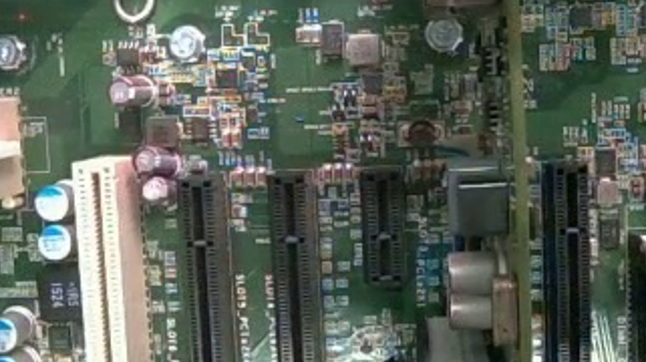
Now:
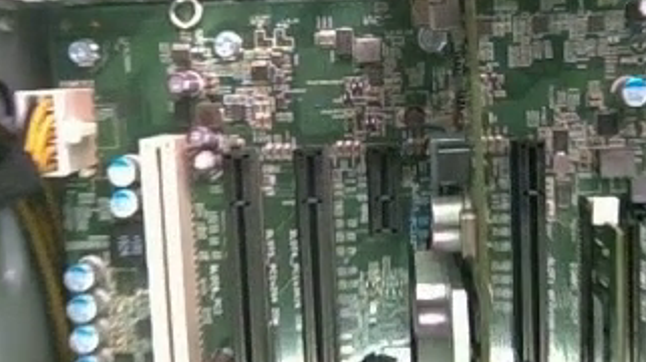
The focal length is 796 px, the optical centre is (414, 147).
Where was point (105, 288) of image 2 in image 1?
[36, 346]
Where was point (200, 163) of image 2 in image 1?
[149, 193]
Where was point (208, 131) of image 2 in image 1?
[160, 152]
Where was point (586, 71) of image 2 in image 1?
[638, 76]
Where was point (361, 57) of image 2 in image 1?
[354, 58]
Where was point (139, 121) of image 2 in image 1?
[77, 139]
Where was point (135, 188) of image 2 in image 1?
[69, 223]
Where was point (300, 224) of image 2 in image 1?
[277, 268]
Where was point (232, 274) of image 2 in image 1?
[191, 331]
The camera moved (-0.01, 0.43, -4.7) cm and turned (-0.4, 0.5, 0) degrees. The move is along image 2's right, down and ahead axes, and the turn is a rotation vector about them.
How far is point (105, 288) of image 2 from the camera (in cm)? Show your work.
Match in image 1: (36, 346)
Lens distortion: small
Corrected for the turn = (36, 346) rotated by (0.4, -0.5, 0) degrees = (28, 341)
Parallax in x = 28 - 105 = -77 px
Pixels from centre = 28 - 414 = -386 px
Depth = (focal length * move right - pixels from centre * move ahead) / parallax = (796 * (-0.01) - (-386) * (-4.7)) / (-77) = (-7.96 - 1814.2) / (-77) = -1822.16 / (-77) = 23.7 cm
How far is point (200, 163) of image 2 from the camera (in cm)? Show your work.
Match in image 1: (149, 193)
Lens distortion: small
Corrected for the turn = (149, 193) rotated by (0.4, -0.5, 0) degrees = (141, 188)
Parallax in x = 141 - 200 = -59 px
Pixels from centre = 141 - 414 = -273 px
Depth = (focal length * move right - pixels from centre * move ahead) / parallax = (796 * (-0.01) - (-273) * (-4.7)) / (-59) = (-7.96 - 1283.1) / (-59) = -1291.06 / (-59) = 21.9 cm
